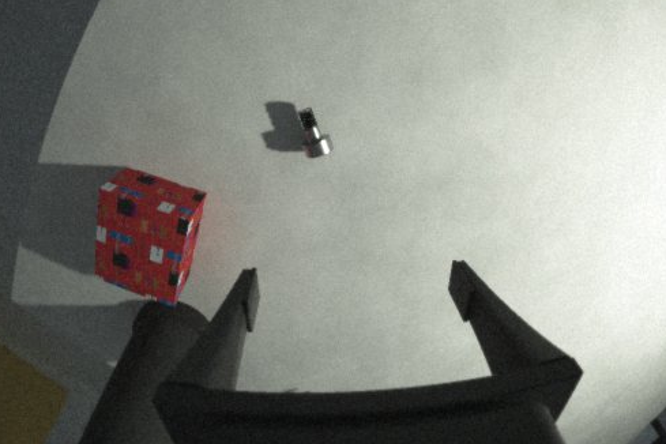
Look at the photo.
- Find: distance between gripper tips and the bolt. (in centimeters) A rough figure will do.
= 18
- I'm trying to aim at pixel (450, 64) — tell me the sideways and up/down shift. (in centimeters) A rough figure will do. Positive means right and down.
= 9, -6
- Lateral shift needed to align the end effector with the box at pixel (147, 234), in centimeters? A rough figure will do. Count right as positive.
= -14
